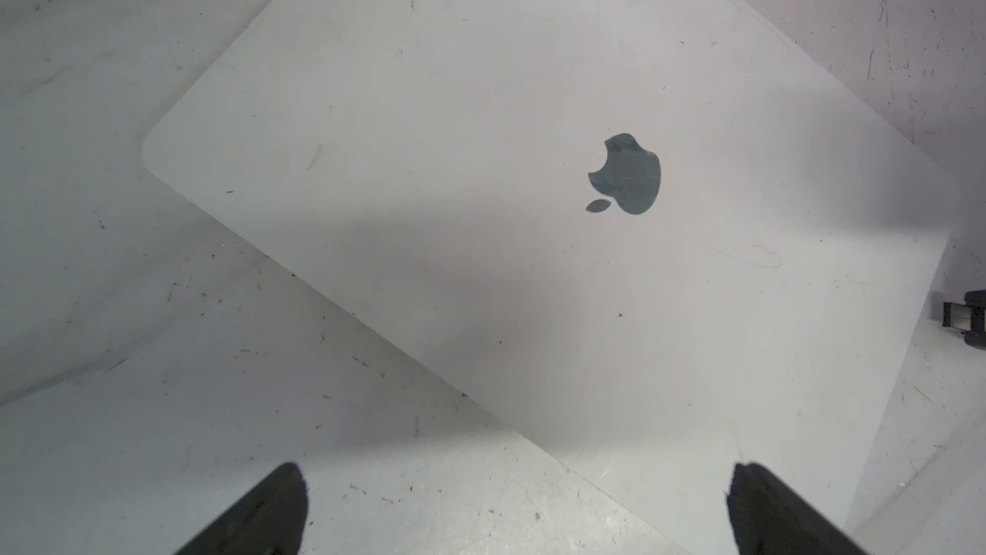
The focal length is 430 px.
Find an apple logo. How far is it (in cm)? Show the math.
Position in the image: (626, 178)
Edge pixels: (606, 157), (656, 195)
Span in the image = sqrt((656 - 606)**2 + (195 - 157)**2) = 63 px
Actual span ~ 2.6 cm
Depth = focal length * actual span / span in the image = 430 * 2.6 / 63 = 17.7 cm
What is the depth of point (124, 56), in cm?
16.2
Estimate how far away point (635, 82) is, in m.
0.189
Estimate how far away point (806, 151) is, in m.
0.200
